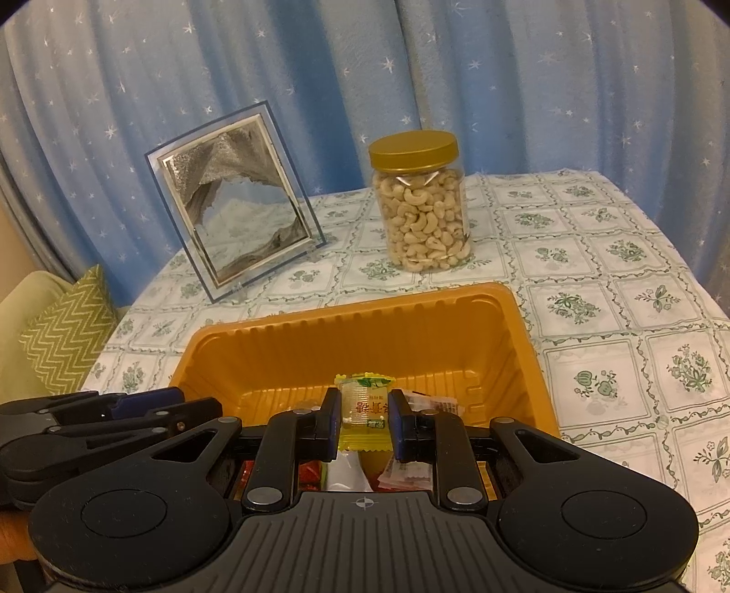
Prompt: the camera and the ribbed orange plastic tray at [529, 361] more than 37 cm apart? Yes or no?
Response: No.

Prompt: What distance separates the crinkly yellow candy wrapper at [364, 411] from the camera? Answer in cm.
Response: Its depth is about 12.9 cm.

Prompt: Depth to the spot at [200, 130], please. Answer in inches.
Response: The spot at [200, 130] sits about 13.5 in away.

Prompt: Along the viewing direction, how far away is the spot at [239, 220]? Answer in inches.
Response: Roughly 15.6 in from the viewpoint.

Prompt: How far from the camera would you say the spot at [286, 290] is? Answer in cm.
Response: I'd estimate 40.8 cm.

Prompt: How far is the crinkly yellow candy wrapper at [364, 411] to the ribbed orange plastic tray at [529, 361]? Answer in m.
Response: My estimate is 0.111 m.

